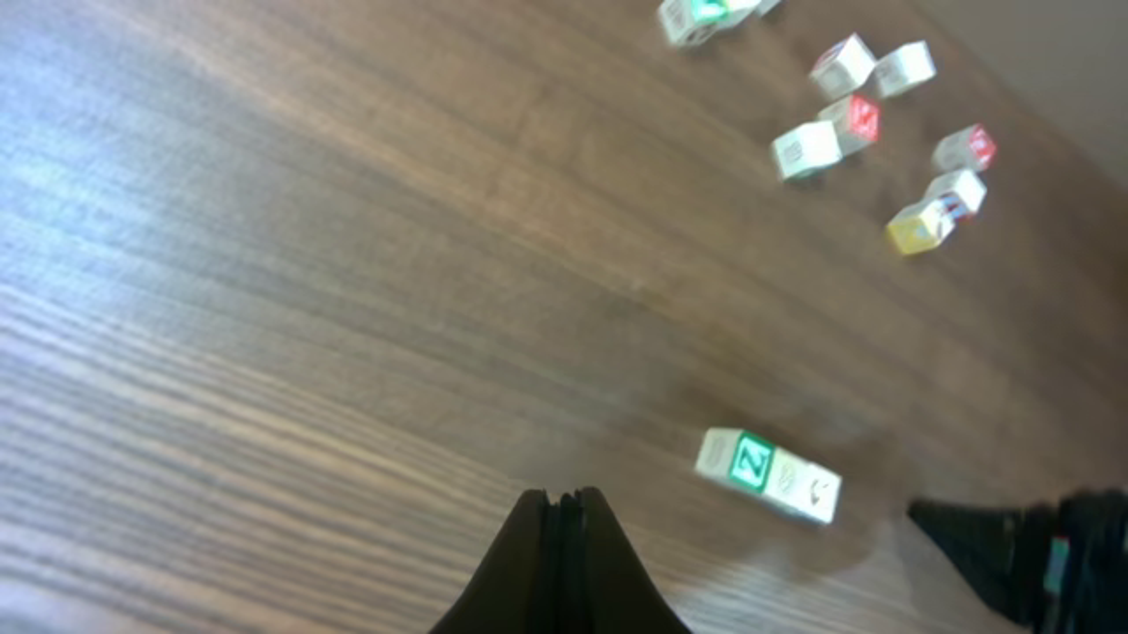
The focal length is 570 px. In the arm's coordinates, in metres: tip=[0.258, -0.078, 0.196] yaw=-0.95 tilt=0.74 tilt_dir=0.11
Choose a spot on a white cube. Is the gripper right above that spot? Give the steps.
White cube: pixel (843, 67)
Where the gripper would land: (388, 452)
Error right in the picture ≈ 0.306 m
Error up in the picture ≈ 0.274 m
Picture right, in the arm's axes = (cos(yaw), sin(yaw)) = (cos(-0.95), sin(-0.95)) = (0.582, -0.813)
Picture up, in the arm's axes = (-sin(yaw), cos(yaw)) = (0.813, 0.582)
Move = error right × picture right + error up × picture up = 0.306 × (0.582, -0.813) + 0.274 × (0.813, 0.582) = (0.401, -0.089) m
Target = tip + move = (0.258, -0.078) + (0.401, -0.089) = (0.659, -0.167) m
Length of the move = √(0.401² + (-0.089)²) = 0.411 m
Lined up (within 0.02 m)? 0.411 ≥ 0.02, so no
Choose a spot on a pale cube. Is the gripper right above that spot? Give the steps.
Pale cube: pixel (804, 150)
Where the gripper would land: (388, 452)
Error right in the picture ≈ 0.261 m
Error up in the picture ≈ 0.200 m
Picture right, in the arm's axes = (cos(yaw), sin(yaw)) = (cos(-0.95), sin(-0.95)) = (0.582, -0.813)
Picture up, in the arm's axes = (-sin(yaw), cos(yaw)) = (0.813, 0.582)
Move = error right × picture right + error up × picture up = 0.261 × (0.582, -0.813) + 0.200 × (0.813, 0.582) = (0.315, -0.096) m
Target = tip + move = (0.258, -0.078) + (0.315, -0.096) = (0.573, -0.174) m
Length of the move = √(0.315² + (-0.096)²) = 0.329 m
Lined up (within 0.02 m)? 0.329 ≥ 0.02, so no
